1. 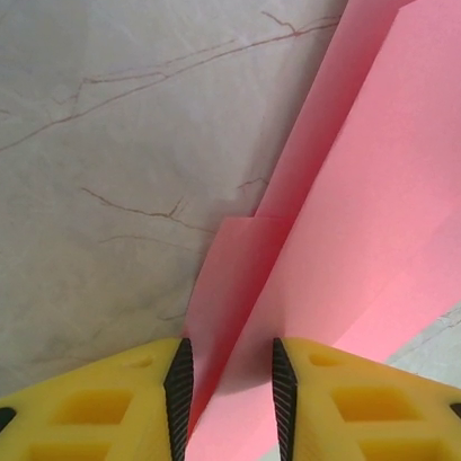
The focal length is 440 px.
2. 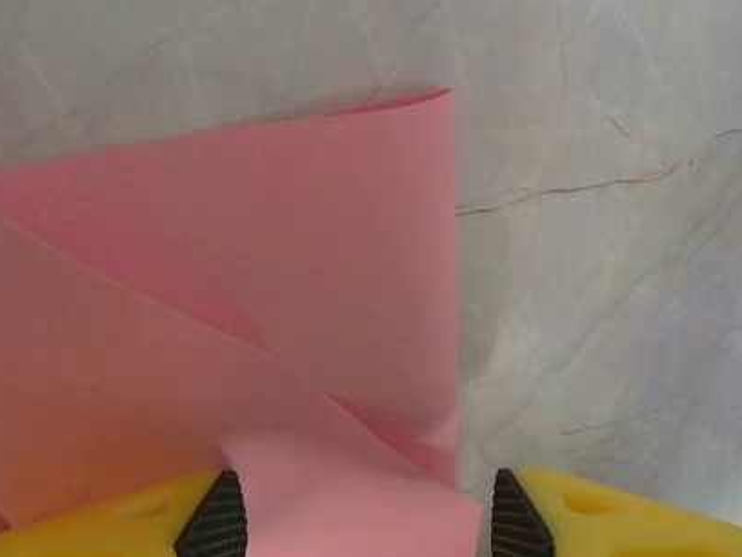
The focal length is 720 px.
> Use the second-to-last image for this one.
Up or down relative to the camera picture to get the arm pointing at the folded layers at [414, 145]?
Up
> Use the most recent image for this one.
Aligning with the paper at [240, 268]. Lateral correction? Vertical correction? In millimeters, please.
14 mm to the left, 32 mm up
